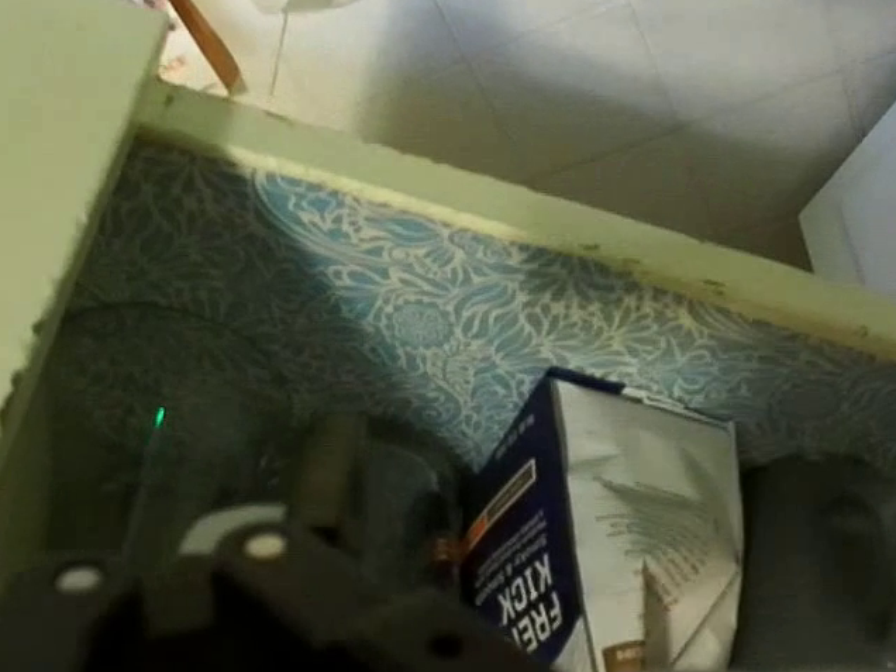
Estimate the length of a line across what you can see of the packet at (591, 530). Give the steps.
Actual span ≈ 9.5 cm
Endpoints: (470, 500), (742, 568)
Span in the image = √((742 − 470)² + (568 − 500)²) = 280 px
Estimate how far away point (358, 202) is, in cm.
29.2
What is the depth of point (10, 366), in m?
0.19
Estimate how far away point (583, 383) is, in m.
0.34
